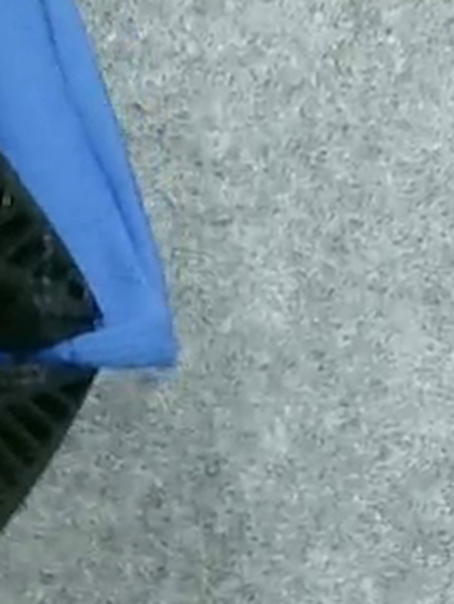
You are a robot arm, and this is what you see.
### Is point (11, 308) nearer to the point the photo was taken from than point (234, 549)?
Yes.

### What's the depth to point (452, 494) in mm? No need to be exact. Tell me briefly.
It's 199 mm away.

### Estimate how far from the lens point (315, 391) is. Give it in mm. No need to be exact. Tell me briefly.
Its depth is about 199 mm.

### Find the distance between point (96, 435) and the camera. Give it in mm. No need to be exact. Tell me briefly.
194 mm.

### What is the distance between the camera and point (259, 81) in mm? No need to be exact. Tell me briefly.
About 207 mm from the camera.

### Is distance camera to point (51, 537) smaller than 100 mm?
No.

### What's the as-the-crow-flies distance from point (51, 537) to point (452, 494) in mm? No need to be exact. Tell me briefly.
About 83 mm.

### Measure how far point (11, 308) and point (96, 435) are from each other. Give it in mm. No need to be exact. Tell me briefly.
About 75 mm apart.

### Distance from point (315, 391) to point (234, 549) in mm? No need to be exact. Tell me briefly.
37 mm or so.

